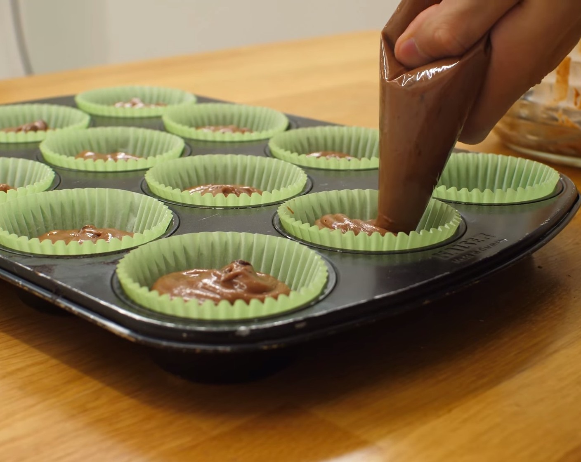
Please report the distance between the lens and point (279,388).
A: 36.9 centimetres
B: 23.7 centimetres
A: 36.9 centimetres
how far apart the green paper cupcake liner at (219,256) and point (3,251)
A: 30.8 centimetres
B: 7.4 centimetres
C: 15.1 centimetres
B: 7.4 centimetres
From this vantage point, how far off is the green paper cupcake liner at (219,256)?
A: 9.5 centimetres
B: 15.6 centimetres
C: 25.6 centimetres
D: 42.2 centimetres
D: 42.2 centimetres
What's the range from the camera to the chocolate batter at (222,284)?
A: 38.6 centimetres
B: 147.9 centimetres
C: 75.5 centimetres
A: 38.6 centimetres
From this vantage point, how far off is point (525,378)?
A: 37.3 centimetres
B: 53.0 centimetres
A: 37.3 centimetres
Looking at this photo, what's the depth of point (3,251)?
A: 150.9 centimetres
B: 40.5 centimetres
C: 78.2 centimetres
B: 40.5 centimetres
What is the depth value of point (204,369)?
A: 54.8 centimetres
B: 36.8 centimetres
B: 36.8 centimetres
